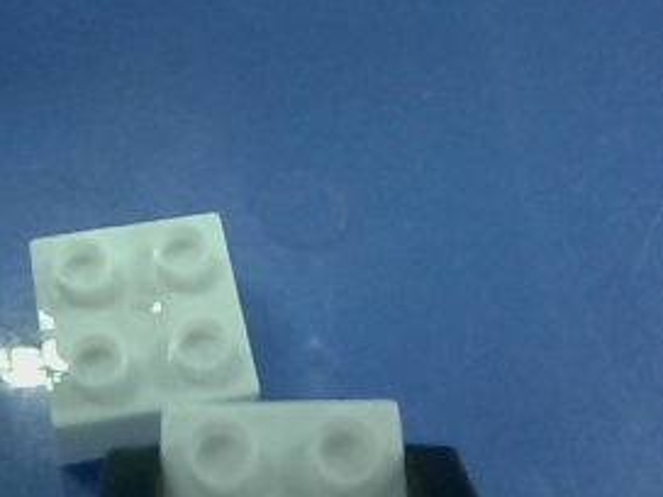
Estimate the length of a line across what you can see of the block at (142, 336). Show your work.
Real size ≈ 3.1 cm
Endpoints: (44, 352), (241, 321)
Size in pixels = √((241 − 44)² + (352 − 321)²) = 199 px
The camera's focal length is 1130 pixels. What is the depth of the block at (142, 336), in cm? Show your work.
Depth = focal length × real size / size in pixels = 1130 × 3.1 / 199 = 17.6 cm
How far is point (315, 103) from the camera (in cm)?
22.8
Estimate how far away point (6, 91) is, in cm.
22.6
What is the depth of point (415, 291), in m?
0.205
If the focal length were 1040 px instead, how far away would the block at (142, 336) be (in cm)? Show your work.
Depth = focal length × real size / size in pixels = 1040 × 3.1 / 199 = 16.2 cm
